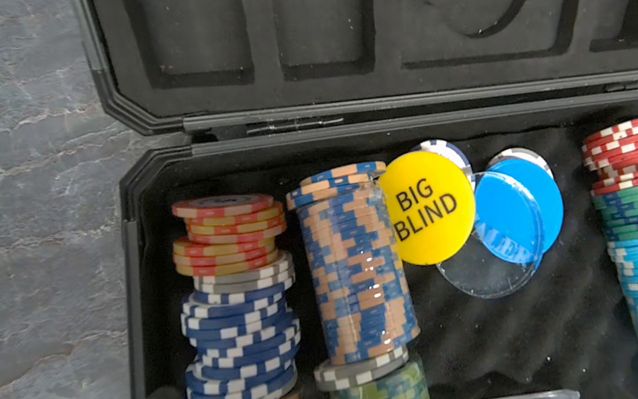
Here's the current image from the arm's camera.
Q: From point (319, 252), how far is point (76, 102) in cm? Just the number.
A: 15.7
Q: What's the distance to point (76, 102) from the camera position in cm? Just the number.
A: 23.2
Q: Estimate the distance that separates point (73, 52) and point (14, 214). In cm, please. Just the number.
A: 8.3
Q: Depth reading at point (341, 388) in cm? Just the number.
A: 15.2
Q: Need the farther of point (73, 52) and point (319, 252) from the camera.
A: point (73, 52)
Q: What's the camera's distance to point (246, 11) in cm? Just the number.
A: 15.9
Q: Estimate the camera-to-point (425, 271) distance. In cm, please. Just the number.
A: 20.1
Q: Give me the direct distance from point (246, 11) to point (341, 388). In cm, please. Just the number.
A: 13.6
